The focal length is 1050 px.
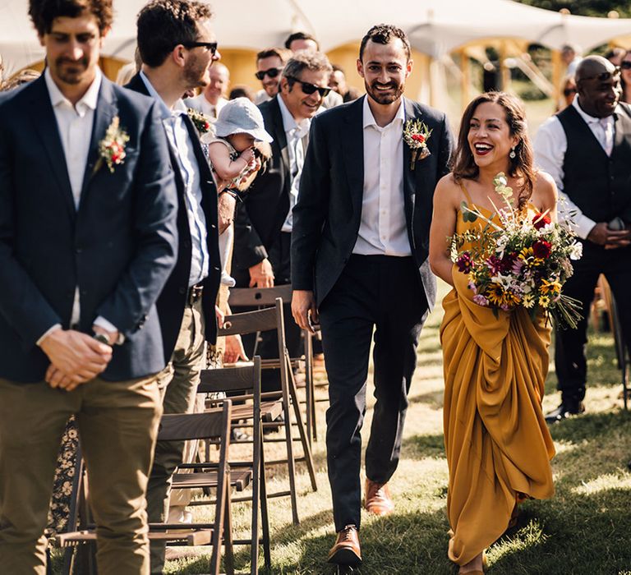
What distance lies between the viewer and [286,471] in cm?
684

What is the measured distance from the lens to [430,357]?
1048 centimetres

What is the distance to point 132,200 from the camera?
3.64 metres

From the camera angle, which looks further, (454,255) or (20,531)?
(454,255)

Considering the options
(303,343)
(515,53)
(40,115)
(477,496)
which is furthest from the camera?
(515,53)

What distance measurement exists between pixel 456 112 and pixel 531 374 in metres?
31.5

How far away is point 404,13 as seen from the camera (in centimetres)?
1959

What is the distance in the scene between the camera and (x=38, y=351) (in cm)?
347

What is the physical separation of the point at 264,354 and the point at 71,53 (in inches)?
181

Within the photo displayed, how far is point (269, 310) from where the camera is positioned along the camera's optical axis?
6035mm

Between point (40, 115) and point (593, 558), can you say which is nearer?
point (40, 115)

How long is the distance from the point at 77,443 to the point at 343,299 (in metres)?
1.51

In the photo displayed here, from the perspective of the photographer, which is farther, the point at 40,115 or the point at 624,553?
the point at 624,553

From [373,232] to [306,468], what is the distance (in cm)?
211

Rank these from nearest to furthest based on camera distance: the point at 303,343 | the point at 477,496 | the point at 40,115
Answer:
the point at 40,115 < the point at 477,496 < the point at 303,343

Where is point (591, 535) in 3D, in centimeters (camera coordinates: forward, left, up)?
(538, -141, -126)

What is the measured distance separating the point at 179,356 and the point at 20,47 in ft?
40.6

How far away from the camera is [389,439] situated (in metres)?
5.81

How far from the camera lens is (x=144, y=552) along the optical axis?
3.74 meters

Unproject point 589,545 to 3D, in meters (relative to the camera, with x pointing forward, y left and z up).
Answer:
(5.25, -1.37, -1.28)

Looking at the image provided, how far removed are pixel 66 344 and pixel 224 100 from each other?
5.32 meters

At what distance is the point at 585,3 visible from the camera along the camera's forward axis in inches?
1781

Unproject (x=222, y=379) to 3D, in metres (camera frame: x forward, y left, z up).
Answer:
(5.06, 0.45, -0.44)
